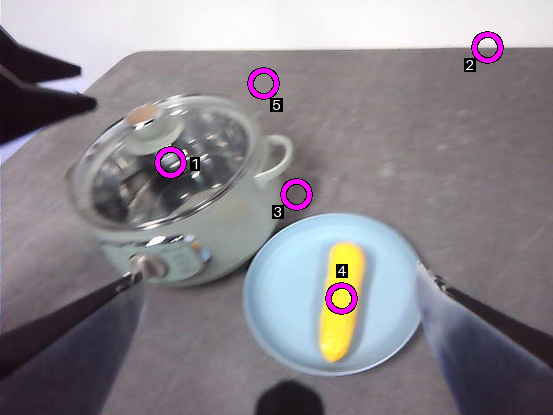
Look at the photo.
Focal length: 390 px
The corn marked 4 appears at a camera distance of 403 millimeters.
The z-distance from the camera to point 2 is 694 millimeters.
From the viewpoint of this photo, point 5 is 785 millimeters away.
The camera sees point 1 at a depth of 566 millimeters.
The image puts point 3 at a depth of 566 millimeters.
